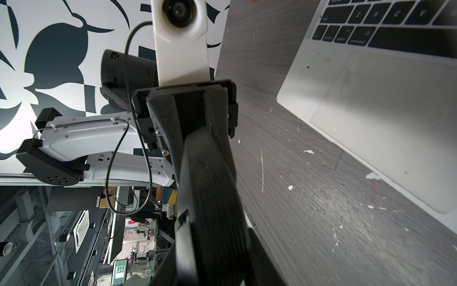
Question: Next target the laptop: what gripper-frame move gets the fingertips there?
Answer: 15.2 cm right / 6.4 cm up / 11.0 cm forward

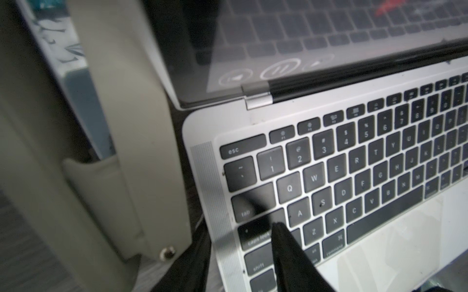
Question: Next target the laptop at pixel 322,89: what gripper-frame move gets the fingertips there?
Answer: 5.0 cm right / 6.9 cm up / 3.8 cm forward

